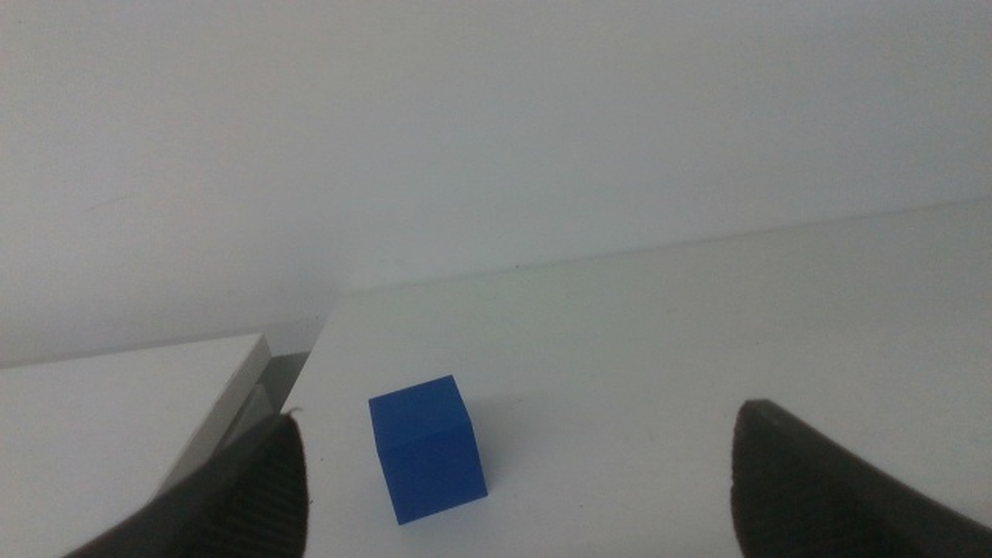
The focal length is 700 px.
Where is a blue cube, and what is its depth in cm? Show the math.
Location: (422, 423)
Opposite edges: (410, 388), (445, 509)
Size in pixels = sqrt((445 - 410)^2 + (509 - 388)^2) = 126 px
True size: about 6.8 cm
Distance from the camera = focal length * true size / size in pixels = 700 * 6.8 / 126 = 37.8 cm
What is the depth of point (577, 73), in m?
0.570
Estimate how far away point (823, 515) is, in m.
0.090
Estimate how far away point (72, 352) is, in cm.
70.1
